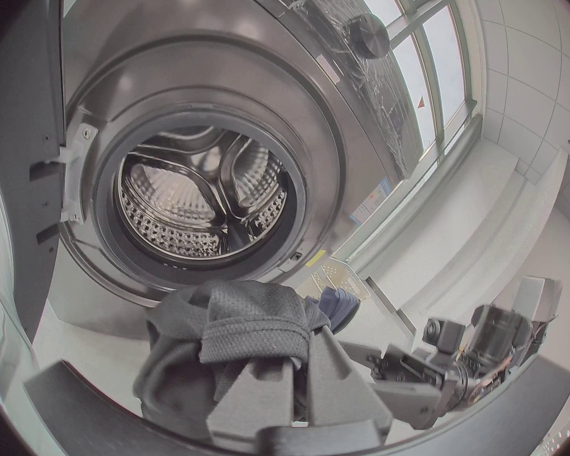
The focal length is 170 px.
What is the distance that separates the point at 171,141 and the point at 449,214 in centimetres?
256.7

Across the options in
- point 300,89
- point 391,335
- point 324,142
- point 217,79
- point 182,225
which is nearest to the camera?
point 217,79

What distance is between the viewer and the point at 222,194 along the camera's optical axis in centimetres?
51.8

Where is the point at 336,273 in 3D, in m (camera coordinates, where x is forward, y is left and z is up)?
(1.018, -0.314, -0.281)

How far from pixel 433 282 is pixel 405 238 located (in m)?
0.733

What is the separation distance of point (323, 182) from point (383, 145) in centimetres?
12.5

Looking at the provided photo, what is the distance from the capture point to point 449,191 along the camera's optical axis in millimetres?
1570

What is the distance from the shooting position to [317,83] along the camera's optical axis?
157 mm

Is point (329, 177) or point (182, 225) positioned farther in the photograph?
point (182, 225)

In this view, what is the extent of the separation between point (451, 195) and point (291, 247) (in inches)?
94.82

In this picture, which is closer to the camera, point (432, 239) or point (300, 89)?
point (300, 89)

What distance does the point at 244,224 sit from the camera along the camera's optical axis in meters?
0.566

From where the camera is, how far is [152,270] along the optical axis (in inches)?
10.38

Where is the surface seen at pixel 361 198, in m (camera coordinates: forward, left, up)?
(0.318, -0.149, 0.058)

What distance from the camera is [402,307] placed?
6.312ft

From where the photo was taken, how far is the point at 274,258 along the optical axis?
340mm

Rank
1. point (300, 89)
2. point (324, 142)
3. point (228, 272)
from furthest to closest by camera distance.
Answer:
point (228, 272), point (324, 142), point (300, 89)

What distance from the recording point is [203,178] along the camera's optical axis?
0.460 m

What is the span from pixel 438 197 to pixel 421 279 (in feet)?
3.417

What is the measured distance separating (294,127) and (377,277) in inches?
90.01

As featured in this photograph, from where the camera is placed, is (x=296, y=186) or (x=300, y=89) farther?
(x=296, y=186)

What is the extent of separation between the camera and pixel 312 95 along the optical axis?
169mm

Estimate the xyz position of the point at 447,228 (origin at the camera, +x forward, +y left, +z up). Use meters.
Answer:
(1.559, -1.939, -0.020)
